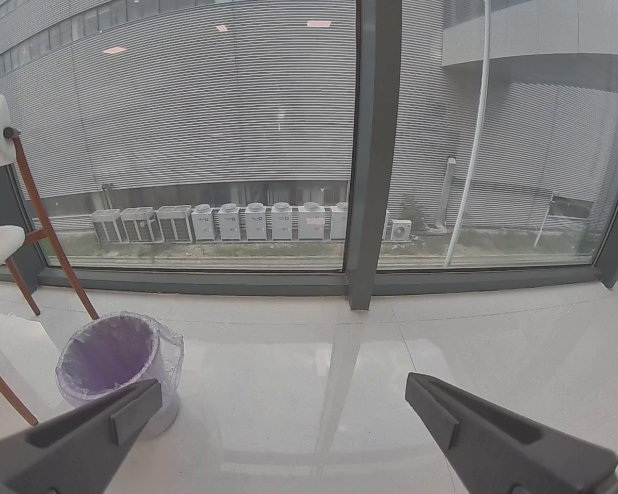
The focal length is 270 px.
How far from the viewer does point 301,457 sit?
0.47 m

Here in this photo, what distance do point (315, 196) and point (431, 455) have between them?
2.552 feet

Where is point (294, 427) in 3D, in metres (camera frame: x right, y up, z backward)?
(-0.026, -0.406, -0.533)

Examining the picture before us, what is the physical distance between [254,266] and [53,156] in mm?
914

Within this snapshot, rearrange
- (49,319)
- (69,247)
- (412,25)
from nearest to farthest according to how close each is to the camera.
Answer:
1. (412,25)
2. (49,319)
3. (69,247)

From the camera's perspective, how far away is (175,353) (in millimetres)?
491

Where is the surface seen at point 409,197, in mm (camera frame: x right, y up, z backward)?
(341, 168, -879)

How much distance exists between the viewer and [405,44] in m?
0.64

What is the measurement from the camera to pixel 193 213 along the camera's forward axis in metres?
0.88

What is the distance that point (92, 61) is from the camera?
1.946 ft

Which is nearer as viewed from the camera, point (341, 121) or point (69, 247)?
point (341, 121)

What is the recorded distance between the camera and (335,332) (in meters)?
0.80

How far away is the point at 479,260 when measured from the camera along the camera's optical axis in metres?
1.01

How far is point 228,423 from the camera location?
0.53 metres

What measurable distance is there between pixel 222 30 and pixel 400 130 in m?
0.60

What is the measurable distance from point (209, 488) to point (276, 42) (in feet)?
3.56

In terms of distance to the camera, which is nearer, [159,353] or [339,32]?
[159,353]

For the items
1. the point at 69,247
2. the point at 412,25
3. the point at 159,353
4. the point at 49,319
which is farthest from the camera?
the point at 69,247

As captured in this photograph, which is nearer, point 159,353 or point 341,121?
point 159,353

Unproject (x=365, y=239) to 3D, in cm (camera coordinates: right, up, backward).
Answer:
(16.0, 2.3, -75.5)

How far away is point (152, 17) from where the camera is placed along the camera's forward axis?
55.8 cm

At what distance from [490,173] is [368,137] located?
0.54 m

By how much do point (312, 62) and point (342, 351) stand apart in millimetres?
823
